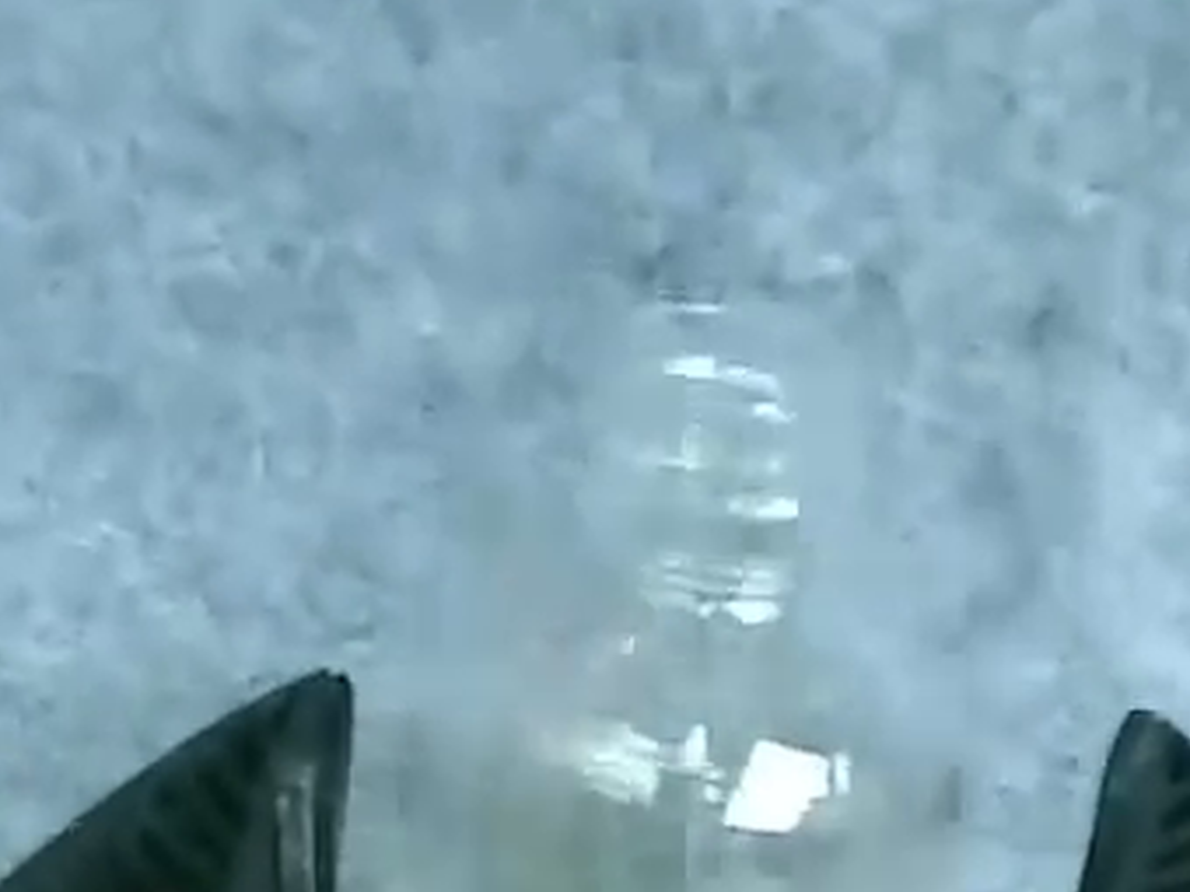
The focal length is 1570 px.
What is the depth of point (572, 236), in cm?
11.9
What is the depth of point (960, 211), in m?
0.12
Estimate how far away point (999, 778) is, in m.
0.14
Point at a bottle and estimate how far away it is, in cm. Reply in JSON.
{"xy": [677, 848], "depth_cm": 13.6}
